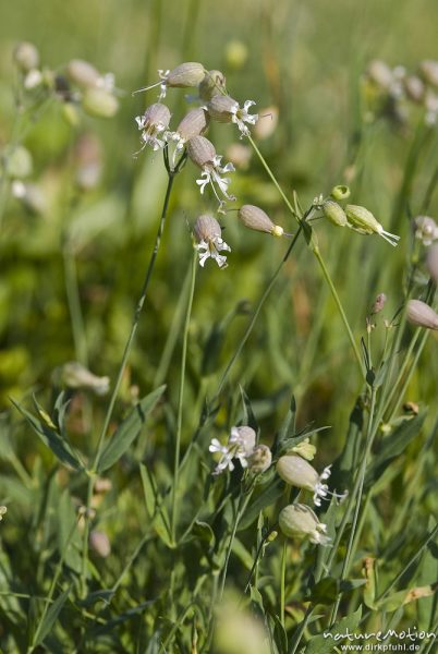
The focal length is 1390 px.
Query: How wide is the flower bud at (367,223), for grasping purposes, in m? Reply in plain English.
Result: To fit around the flower bud at (367,223), the fingers should spread 0.007 m.
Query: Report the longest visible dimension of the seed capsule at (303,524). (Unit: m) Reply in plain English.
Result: The real-world length of the seed capsule at (303,524) comes to approximately 0.017 m.
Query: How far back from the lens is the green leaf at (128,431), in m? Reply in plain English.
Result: From where the picture was taken, the green leaf at (128,431) is about 0.489 m away.
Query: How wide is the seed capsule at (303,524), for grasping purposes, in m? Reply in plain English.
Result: The span of the seed capsule at (303,524) from edge to edge is 0.011 m.
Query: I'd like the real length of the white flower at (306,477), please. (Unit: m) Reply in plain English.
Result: Based on the photo, the length of the white flower at (306,477) is estimated at 0.024 m.
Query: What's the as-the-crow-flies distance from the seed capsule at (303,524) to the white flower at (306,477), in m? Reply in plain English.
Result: The distance from the seed capsule at (303,524) to the white flower at (306,477) is 0.015 m.
